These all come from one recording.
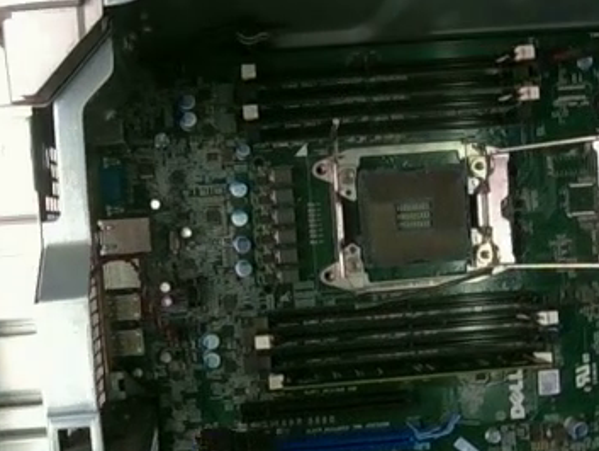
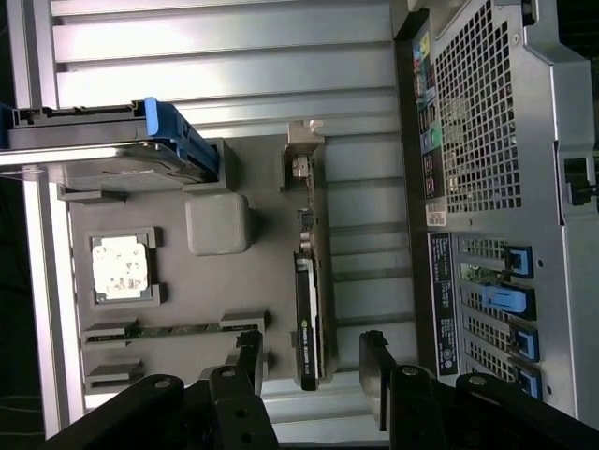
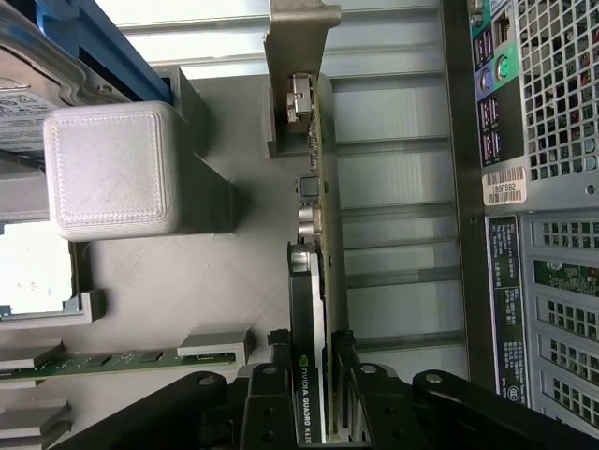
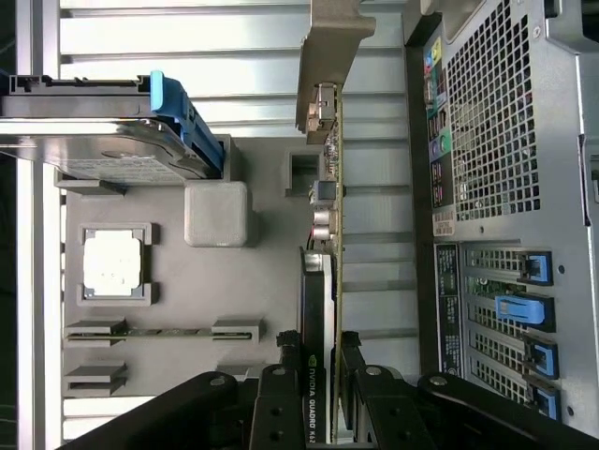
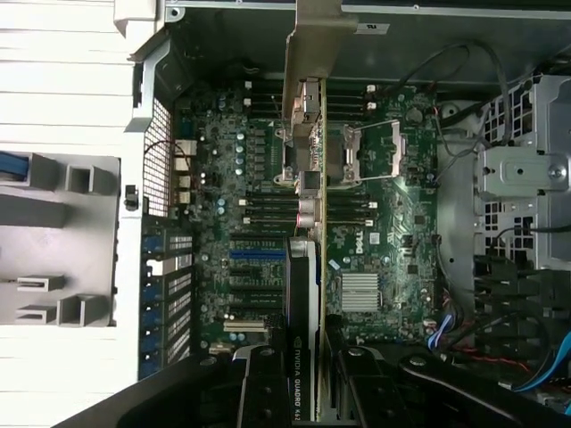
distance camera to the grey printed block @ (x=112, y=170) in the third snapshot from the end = 7.6 centimeters
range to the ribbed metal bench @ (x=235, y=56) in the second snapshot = 31.8 centimeters
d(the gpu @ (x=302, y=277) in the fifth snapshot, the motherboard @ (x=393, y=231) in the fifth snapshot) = 29.9 centimeters
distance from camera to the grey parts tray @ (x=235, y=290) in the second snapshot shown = 31.6 centimeters
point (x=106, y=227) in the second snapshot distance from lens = 31.0 centimeters
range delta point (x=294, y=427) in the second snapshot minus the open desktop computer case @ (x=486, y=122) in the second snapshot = 12.2 centimeters
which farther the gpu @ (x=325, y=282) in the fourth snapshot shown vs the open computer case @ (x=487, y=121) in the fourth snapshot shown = the open computer case
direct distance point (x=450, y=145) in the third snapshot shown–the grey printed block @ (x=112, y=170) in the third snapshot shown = 18.7 centimeters
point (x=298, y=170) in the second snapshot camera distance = 24.8 centimeters
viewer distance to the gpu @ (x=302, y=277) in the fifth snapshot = 14.3 centimeters
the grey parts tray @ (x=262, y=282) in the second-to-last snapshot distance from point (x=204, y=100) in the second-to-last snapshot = 16.1 centimeters
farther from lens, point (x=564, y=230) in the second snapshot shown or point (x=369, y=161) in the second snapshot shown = point (x=369, y=161) in the second snapshot shown
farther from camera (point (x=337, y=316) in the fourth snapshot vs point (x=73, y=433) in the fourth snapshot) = point (x=73, y=433) in the fourth snapshot
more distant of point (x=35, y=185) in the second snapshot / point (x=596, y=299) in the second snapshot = point (x=35, y=185) in the second snapshot
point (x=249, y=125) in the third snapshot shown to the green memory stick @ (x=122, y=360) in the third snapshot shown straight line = 15.1 centimeters
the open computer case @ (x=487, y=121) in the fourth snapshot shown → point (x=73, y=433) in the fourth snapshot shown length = 38.5 centimeters
